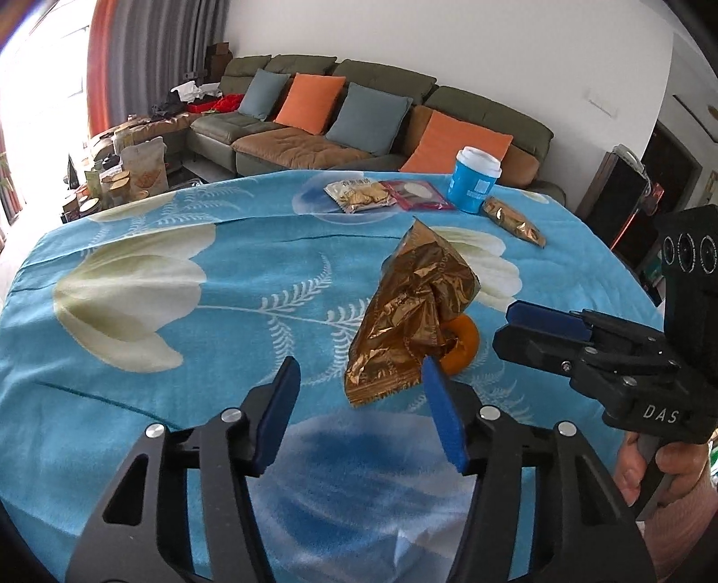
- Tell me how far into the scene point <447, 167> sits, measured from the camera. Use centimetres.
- I'd estimate 113.6 centimetres.
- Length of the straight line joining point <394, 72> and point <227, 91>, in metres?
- Roughly 1.641 metres in a straight line.
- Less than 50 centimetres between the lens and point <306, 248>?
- Yes
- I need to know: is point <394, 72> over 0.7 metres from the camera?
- Yes
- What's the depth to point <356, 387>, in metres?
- Looks like 0.133 metres.
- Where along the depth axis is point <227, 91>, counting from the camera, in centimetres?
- The depth is 184.7 centimetres.
